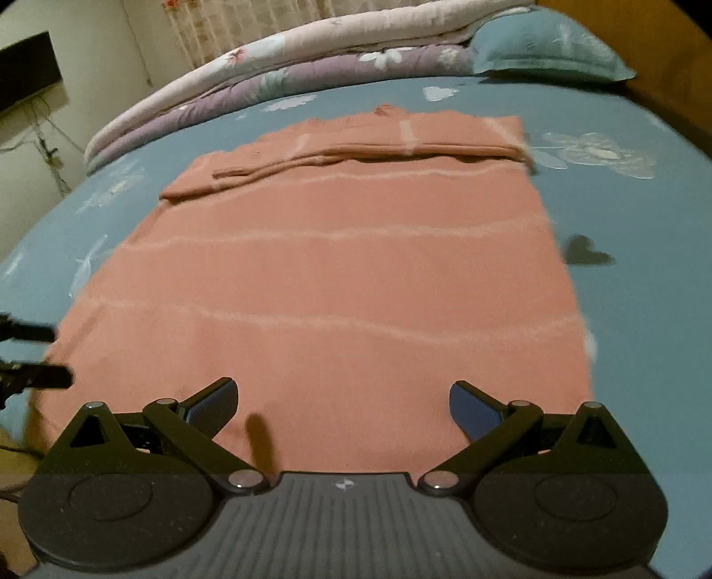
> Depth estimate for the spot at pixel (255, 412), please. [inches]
6.5 inches
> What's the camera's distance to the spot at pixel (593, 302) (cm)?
16.3 centimeters
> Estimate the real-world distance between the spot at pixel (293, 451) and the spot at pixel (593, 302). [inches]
7.6 inches
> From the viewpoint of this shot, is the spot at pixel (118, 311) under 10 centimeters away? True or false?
false
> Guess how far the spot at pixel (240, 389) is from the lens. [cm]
17.6 centimeters
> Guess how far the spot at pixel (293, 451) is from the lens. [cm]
14.7 centimeters
